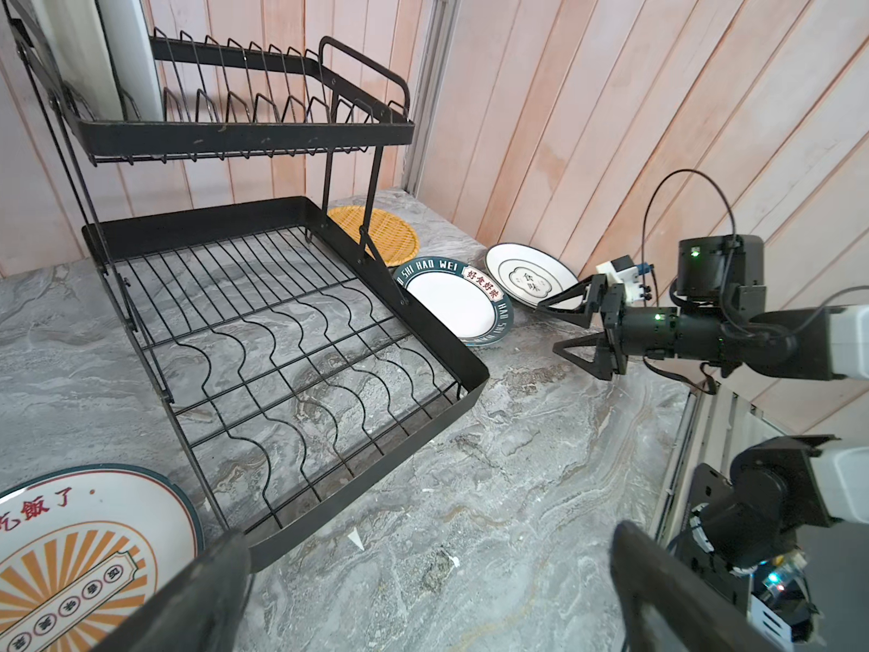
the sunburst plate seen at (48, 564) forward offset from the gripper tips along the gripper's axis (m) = 0.109
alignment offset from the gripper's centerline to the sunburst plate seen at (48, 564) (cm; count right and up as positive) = [-27.3, -16.8]
